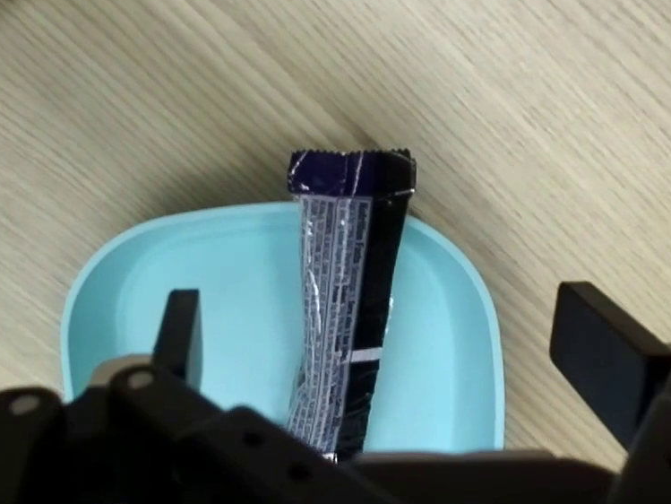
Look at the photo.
Estimate how far from the lens the rounded turquoise plate located at (x=445, y=351) is.
1. 207 mm
2. 309 mm
2

Which is at less depth: the spot at pixel (x=258, y=476) or the spot at pixel (x=285, y=120)?
1. the spot at pixel (x=258, y=476)
2. the spot at pixel (x=285, y=120)
1

How far is the spot at pixel (x=554, y=437) from me, looking through this camera?
1. 202 mm
2. 322 mm
2

depth of the spot at pixel (x=545, y=284)
1. 570 mm
2. 1090 mm
3. 298 mm
3

So how far away from us is the spot at pixel (x=404, y=201) in this picture?
1. 71 mm
2. 253 mm
3. 134 mm
2

Let me know the depth of the spot at pixel (x=207, y=262).
1. 133 mm
2. 623 mm
3. 288 mm
3

Depth estimate for the spot at pixel (x=90, y=22), please.
1. 1141 mm
2. 123 mm
3. 543 mm
4. 259 mm
4

